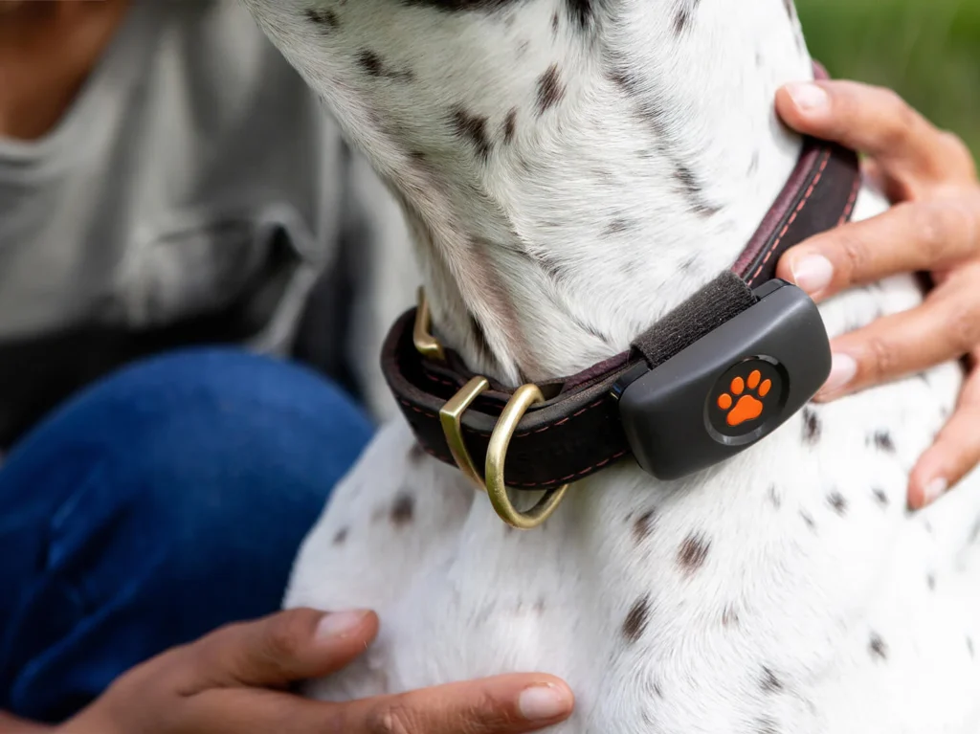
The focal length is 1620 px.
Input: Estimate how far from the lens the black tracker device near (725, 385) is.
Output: 16.4 in
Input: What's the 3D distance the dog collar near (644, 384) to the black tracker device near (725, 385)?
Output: 0.8 in
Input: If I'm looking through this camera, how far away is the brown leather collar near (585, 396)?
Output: 16.6 in
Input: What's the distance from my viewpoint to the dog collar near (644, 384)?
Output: 16.3 in
